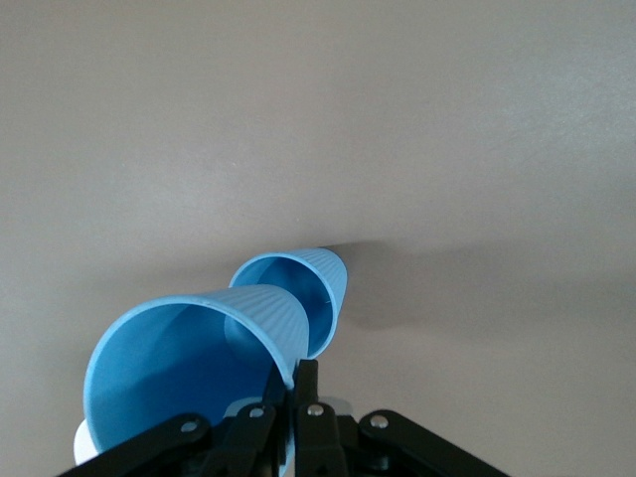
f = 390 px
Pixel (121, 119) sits 15.9 in from the camera.
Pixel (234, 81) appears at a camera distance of 14.4 in.
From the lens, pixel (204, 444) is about 4.2 in away.
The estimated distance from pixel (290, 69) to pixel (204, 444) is 12.7 in.
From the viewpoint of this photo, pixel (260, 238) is 15.0 in away.
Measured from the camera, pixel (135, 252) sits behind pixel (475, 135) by 4.1 in.
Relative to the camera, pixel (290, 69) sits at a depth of 13.7 in.
